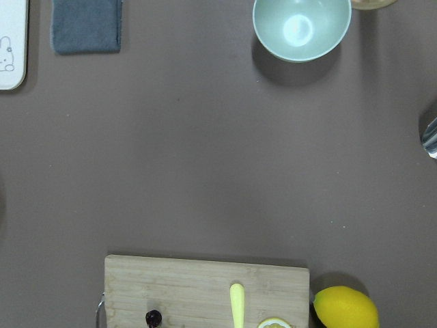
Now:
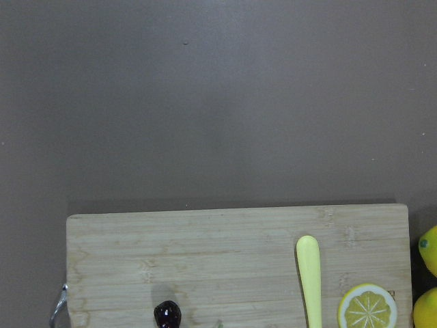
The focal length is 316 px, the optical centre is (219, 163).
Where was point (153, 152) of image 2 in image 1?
[153, 221]
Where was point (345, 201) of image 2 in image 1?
[270, 262]
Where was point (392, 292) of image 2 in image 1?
[294, 326]
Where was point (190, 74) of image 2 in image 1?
[176, 175]
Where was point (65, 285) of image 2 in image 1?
[103, 293]
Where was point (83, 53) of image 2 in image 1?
[117, 162]
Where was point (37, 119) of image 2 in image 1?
[92, 199]
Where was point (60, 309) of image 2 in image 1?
[101, 305]
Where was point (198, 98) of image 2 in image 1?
[180, 191]
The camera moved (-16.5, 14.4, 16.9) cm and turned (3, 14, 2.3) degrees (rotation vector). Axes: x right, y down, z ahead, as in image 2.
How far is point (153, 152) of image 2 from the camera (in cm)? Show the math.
Same point in image 1: (153, 221)
Lens distortion: small
Without the rotation = (153, 221) rotated by (-3, -14, -2.3) degrees = (68, 249)
Shift in y = 249 − 152 = 97 px
Pixels from centre = 249 − 163 = 86 px
Depth = (focal length × move down − pixels from centre × move ahead) ÷ shift = (316 × 14.4 − 86 × 16.9) ÷ 97 = (4550.4 − 1453.4) ÷ 97 = 3097 ÷ 97 = 31.9 cm
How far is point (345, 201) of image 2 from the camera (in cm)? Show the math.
Same point in image 1: (270, 262)
Lens distortion: small
Without the rotation = (270, 262) rotated by (-3, -14, -2.3) degrees = (197, 279)
Shift in x = 197 − 345 = -148 px
Pixels from centre = 197 − 219 = -22 px
Depth = (focal length × move right − pixels from centre × move ahead) ÷ shift = (316 × (-16.5) − (-22) × 16.9) ÷ (-148) = (-5214 − (-371.8)) ÷ (-148) = -4842.2 ÷ (-148) = 32.7 cm
